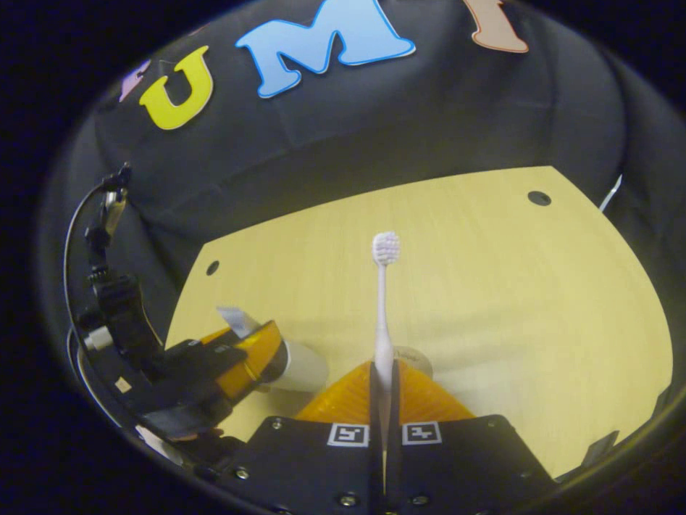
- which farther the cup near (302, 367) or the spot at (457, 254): The spot at (457, 254)
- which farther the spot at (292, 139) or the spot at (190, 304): The spot at (190, 304)
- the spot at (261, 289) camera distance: 490 mm
